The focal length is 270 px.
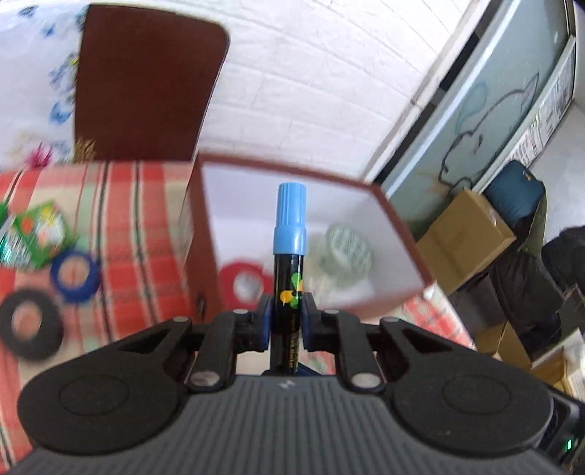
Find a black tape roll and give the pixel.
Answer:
(30, 323)

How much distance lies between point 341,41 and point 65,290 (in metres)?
0.55

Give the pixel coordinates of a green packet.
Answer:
(33, 234)

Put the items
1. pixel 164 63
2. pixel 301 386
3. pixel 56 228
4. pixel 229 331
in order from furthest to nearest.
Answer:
pixel 164 63, pixel 56 228, pixel 229 331, pixel 301 386

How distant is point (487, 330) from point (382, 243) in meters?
1.24

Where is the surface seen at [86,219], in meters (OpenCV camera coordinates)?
(-0.246, -0.022, 0.274)

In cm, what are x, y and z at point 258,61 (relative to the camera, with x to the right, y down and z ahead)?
(-4.2, -28.4, 37.4)

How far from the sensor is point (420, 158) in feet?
2.52

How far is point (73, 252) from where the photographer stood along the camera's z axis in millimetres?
229

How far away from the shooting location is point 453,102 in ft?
1.93

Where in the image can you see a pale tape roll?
(346, 253)

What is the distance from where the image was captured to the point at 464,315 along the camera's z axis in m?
1.39

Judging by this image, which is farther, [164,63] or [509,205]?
[509,205]

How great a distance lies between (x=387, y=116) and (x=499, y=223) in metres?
1.05

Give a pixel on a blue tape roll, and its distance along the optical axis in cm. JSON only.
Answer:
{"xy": [74, 276], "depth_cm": 21.6}

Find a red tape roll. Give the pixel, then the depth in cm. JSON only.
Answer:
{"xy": [240, 281], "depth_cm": 30.2}

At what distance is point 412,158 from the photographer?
721 mm

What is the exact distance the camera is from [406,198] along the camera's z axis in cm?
94.2

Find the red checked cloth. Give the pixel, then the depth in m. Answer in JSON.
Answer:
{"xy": [146, 226], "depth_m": 0.309}

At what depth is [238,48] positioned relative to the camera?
342mm

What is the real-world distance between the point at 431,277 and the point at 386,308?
3.22 inches

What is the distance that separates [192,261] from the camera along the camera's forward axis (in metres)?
0.26

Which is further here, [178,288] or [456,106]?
[456,106]
